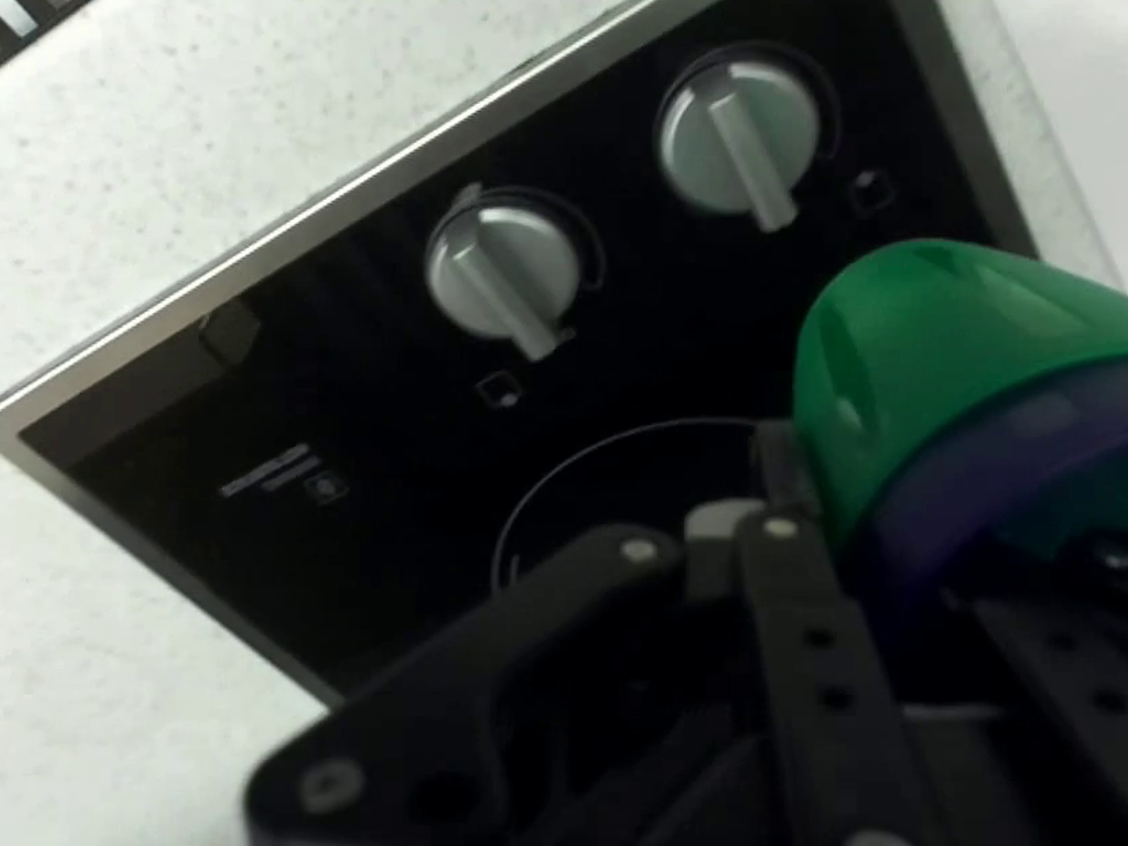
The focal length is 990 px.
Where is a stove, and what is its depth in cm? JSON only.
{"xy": [466, 371], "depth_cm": 30.4}
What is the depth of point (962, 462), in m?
0.123
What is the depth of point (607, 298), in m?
0.292
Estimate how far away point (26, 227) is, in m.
0.272
